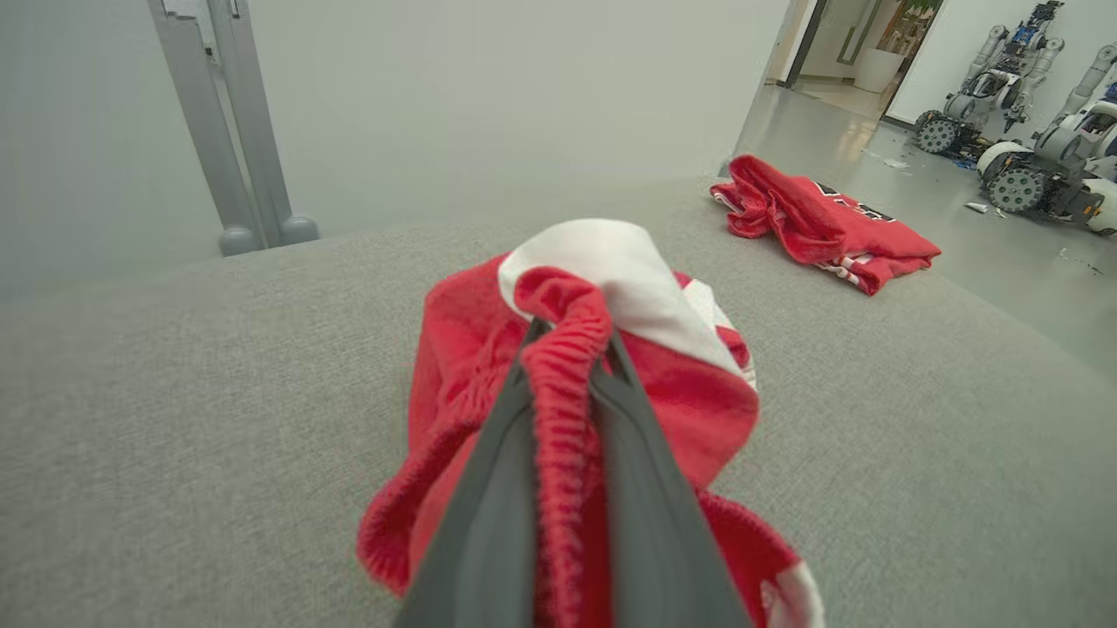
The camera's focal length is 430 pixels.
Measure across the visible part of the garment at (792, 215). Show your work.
Actual span ≈ 20.0 cm
Endpoints: (722, 183), (914, 271)
Apparent span = √((914 - 722)² + (271 - 183)²) = 211 px
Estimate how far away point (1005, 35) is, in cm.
262.9
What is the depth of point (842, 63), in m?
4.020
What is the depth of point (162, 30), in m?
0.383
